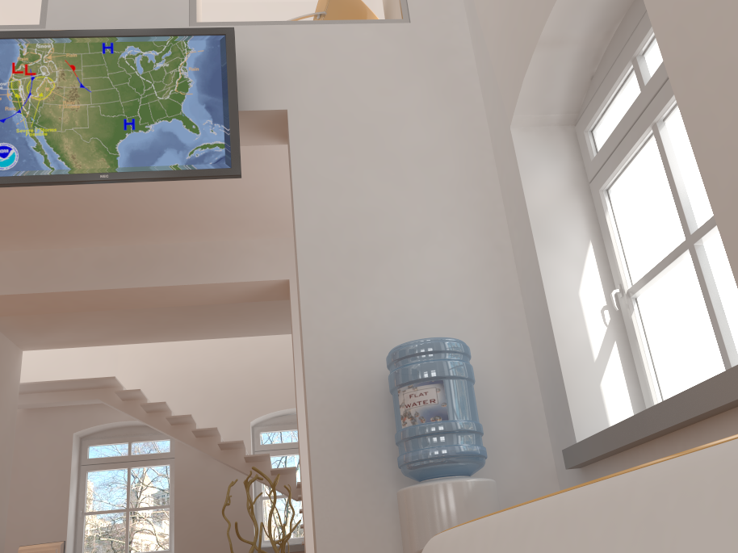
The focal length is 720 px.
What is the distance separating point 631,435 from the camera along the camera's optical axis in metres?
2.44

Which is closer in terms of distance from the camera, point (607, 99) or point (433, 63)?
point (607, 99)

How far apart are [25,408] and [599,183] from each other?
8469 mm

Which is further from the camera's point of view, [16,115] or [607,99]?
[16,115]

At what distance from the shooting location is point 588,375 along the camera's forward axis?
3.19 metres

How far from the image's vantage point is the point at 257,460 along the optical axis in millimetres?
8650

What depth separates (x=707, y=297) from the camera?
2.65 meters

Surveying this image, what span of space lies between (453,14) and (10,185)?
2687mm

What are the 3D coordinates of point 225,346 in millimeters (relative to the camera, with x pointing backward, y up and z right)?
(-9965, -979, -2000)

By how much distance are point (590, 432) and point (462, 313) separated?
838 millimetres

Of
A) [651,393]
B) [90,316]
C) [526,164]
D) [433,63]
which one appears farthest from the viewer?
[90,316]

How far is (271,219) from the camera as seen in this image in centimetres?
601

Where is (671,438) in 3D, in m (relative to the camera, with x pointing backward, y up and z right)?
(-2.32, -0.52, 0.97)

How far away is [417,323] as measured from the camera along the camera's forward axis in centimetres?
354

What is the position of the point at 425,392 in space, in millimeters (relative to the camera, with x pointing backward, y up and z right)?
(-2972, -480, 235)

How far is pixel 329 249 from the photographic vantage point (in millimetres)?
3644

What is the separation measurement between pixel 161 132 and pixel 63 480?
6.95 metres

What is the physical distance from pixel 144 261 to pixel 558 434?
4.09 meters

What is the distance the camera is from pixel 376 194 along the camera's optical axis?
149 inches

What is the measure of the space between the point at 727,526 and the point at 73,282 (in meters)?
6.18

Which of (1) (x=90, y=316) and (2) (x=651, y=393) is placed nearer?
(2) (x=651, y=393)

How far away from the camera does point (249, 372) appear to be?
985 centimetres

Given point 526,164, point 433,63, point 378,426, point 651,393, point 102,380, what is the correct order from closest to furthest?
point 651,393 → point 378,426 → point 526,164 → point 433,63 → point 102,380
